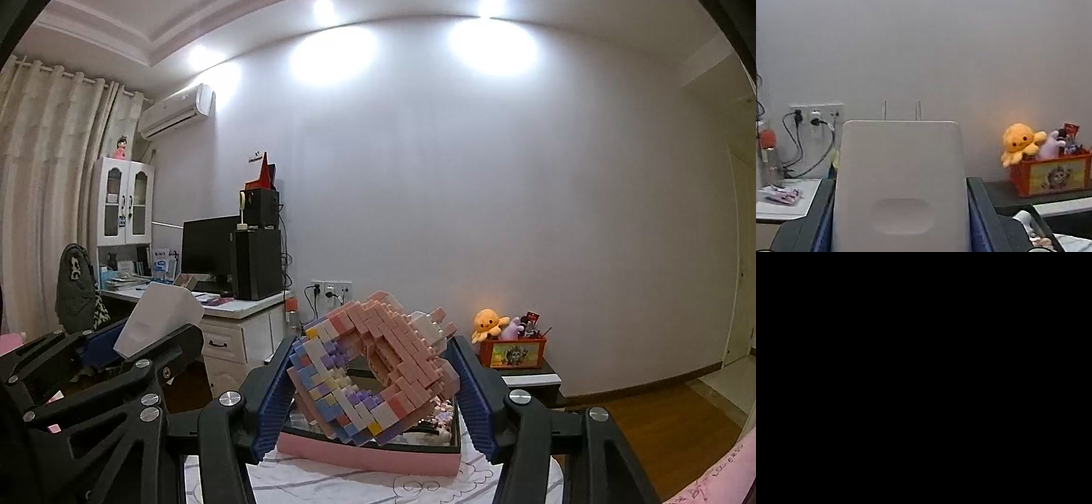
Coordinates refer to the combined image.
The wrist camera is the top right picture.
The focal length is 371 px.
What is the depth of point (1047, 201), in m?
1.307
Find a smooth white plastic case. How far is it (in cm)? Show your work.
Position in the image: (901, 208)
Edges: (834, 203), (967, 203)
Span in the image = 967 - 834 = 133 px
Real span ≈ 3.7 cm
Depth = focal length * real span / span in the image = 371 * 3.7 / 133 = 10.3 cm
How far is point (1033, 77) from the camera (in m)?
1.522
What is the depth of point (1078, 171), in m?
1.357
